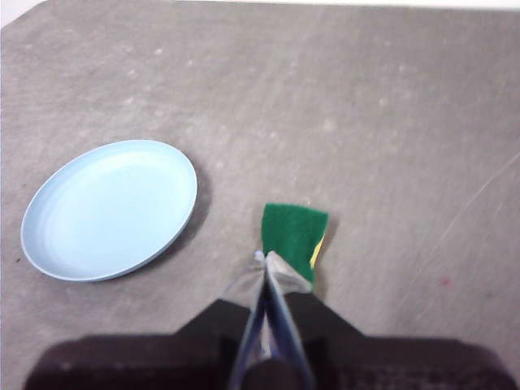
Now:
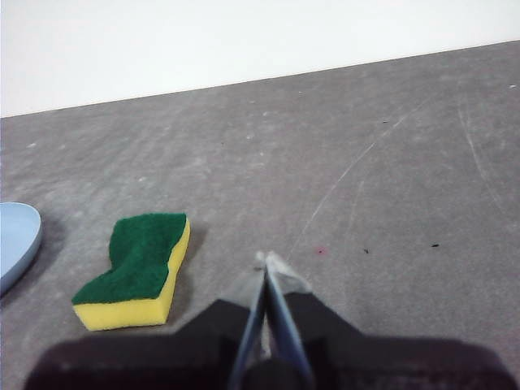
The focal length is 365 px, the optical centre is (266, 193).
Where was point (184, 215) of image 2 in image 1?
[325, 215]
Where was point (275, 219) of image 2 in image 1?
[405, 229]
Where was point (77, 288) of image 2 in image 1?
[230, 252]
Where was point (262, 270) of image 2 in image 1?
on the gripper
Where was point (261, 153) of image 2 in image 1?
[394, 131]
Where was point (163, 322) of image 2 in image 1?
hidden
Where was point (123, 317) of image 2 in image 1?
hidden
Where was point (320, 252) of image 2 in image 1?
[446, 282]
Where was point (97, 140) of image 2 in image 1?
[223, 63]
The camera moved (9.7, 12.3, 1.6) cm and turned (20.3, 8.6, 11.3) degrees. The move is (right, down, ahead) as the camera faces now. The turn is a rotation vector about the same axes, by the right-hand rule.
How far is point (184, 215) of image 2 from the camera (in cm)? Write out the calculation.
Same point in image 1: (325, 215)
Lens distortion: small
Without the rotation = (325, 215) rotated by (-20.3, -8.6, -11.3) degrees = (289, 344)
Disparity in y = 344 − 215 = 129 px
Pixels from centre = 344 − 193 = 151 px
Depth = (focal length × move down − pixels from centre × move ahead) ÷ disparity = (365 × 12.3 − 151 × 1.6) ÷ 129 = (4489.5 − 241.6) ÷ 129 = 4247.9 ÷ 129 = 32.9 cm
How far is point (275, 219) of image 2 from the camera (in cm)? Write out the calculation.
Same point in image 1: (405, 229)
Lens distortion: small
Without the rotation = (405, 229) rotated by (-20.3, -8.6, -11.3) degrees = (372, 339)
Disparity in y = 339 − 219 = 120 px
Pixels from centre = 339 − 193 = 146 px
Depth = (focal length × move down − pixels from centre × move ahead) ÷ disparity = (365 × 12.3 − 146 × 1.6) ÷ 120 = (4489.5 − 233.6) ÷ 120 = 4255.9 ÷ 120 = 35.5 cm
